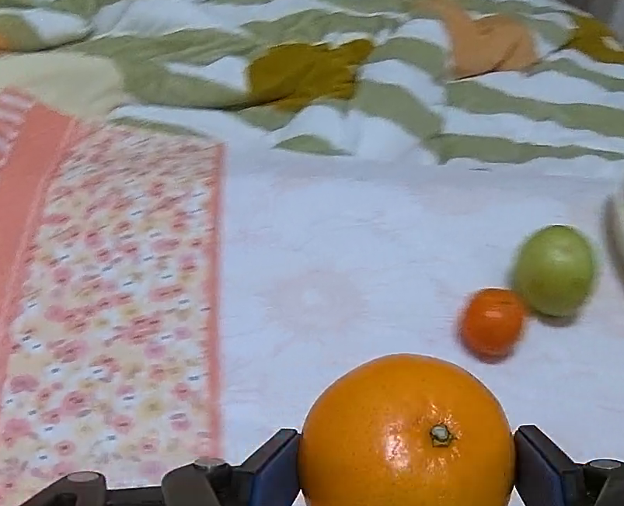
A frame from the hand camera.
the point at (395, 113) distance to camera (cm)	67.4
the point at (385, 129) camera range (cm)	65.5
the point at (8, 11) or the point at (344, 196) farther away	point at (8, 11)
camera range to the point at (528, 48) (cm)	92.3
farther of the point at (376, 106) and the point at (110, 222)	point at (376, 106)
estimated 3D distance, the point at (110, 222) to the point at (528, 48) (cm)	84.3
